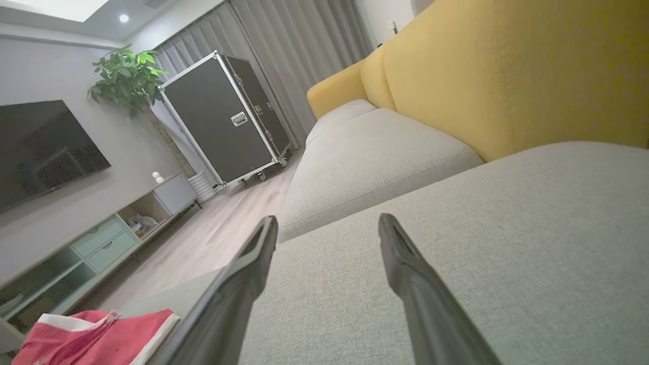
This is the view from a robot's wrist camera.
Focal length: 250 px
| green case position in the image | not in this picture |
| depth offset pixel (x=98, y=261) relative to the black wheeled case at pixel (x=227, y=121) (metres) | -0.73 |
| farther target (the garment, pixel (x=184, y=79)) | pixel (x=184, y=79) |
